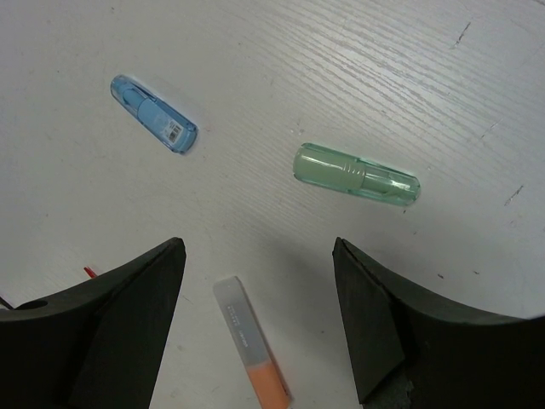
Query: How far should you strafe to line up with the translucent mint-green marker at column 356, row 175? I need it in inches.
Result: Probably 2.4 inches right.
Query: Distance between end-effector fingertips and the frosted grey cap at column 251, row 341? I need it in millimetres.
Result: The frosted grey cap at column 251, row 341 is 154 millimetres away.
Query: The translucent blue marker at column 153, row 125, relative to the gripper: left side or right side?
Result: Left, as far as I can tell.
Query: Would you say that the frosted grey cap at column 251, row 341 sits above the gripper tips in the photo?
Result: No.
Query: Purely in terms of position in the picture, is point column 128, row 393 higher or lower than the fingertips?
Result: In the picture, point column 128, row 393 appears lower than the fingertips.
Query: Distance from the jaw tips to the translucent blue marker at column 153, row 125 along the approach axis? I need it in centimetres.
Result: Around 13.6 centimetres to go.
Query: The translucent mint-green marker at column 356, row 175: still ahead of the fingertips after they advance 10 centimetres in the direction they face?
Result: No
